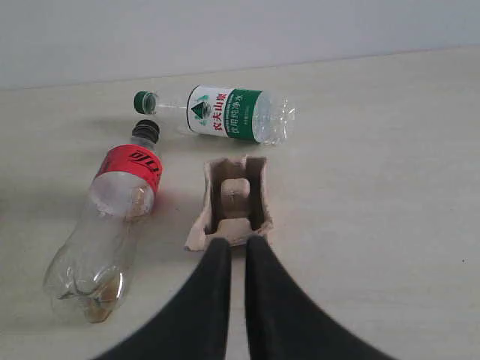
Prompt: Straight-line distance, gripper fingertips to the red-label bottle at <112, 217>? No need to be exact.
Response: The fingertips are 26 cm from the red-label bottle at <112, 217>.

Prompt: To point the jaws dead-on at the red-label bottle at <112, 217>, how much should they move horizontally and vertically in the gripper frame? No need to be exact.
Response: To center the red-label bottle at <112, 217> on the tool axis, the gripper moves 12 cm left and 10 cm down.

